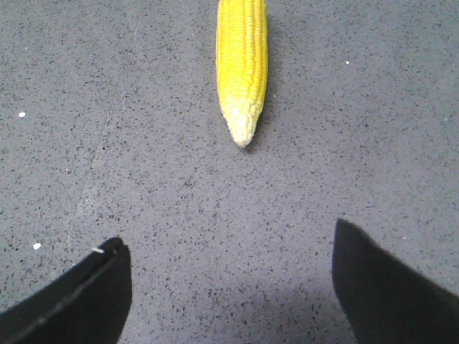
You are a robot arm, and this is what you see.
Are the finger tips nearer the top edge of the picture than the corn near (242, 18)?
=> no
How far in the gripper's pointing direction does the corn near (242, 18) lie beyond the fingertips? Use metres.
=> 0.257 metres
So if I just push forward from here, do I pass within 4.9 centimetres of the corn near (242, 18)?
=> no
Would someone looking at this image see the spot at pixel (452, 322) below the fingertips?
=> yes
